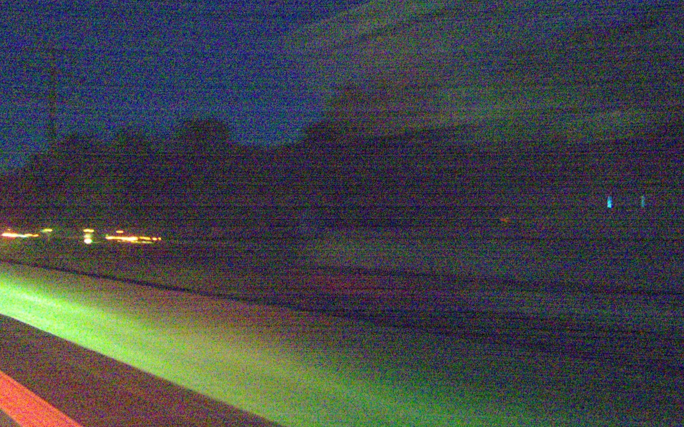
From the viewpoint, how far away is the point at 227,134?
51.6 meters

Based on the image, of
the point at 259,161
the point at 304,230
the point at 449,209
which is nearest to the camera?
the point at 449,209

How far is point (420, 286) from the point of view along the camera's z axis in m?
13.4

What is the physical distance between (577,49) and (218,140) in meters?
49.8

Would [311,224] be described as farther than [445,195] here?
Yes

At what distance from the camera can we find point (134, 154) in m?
58.1

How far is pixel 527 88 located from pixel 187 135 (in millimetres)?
50628

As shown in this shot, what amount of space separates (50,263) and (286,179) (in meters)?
30.7

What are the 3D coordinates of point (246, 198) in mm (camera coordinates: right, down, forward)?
(-8209, -1254, 39431)

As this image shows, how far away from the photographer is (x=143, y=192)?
2008 inches

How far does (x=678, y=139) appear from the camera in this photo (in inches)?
909

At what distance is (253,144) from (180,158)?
11853 millimetres

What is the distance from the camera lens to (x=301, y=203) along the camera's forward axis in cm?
3543

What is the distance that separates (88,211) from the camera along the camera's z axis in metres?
51.6

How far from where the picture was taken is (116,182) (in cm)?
5185

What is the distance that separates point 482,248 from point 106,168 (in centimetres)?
5306

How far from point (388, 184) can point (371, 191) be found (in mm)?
1222

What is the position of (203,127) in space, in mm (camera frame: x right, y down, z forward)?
(-15116, -9156, 49948)

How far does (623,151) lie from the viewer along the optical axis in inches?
935

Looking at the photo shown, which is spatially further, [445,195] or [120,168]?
[120,168]

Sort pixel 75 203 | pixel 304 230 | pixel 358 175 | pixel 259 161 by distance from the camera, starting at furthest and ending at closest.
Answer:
pixel 75 203 → pixel 259 161 → pixel 358 175 → pixel 304 230

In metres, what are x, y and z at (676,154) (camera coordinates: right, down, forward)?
(15.57, -2.70, 22.52)

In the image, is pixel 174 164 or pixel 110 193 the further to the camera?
pixel 174 164
